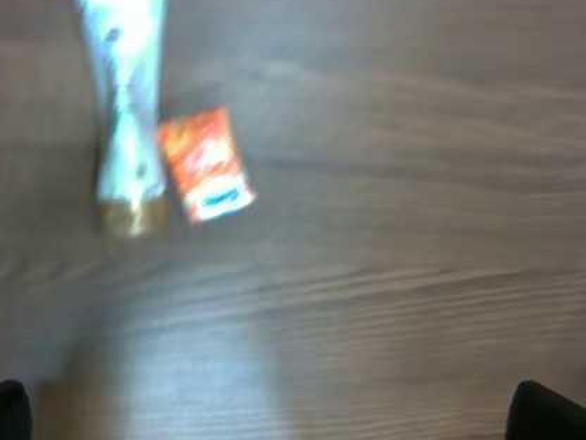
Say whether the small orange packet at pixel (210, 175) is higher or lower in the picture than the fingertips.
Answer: higher
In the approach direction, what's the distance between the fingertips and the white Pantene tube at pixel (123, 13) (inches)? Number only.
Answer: 9.7
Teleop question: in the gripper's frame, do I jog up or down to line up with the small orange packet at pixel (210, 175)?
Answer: down
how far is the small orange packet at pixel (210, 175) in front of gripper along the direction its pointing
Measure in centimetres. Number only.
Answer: 25.0
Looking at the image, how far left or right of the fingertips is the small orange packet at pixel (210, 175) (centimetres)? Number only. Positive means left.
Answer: +3.6
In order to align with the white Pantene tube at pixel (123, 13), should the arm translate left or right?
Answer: left
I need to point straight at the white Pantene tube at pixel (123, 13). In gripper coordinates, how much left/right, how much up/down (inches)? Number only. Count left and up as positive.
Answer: (+3.4, +3.0)
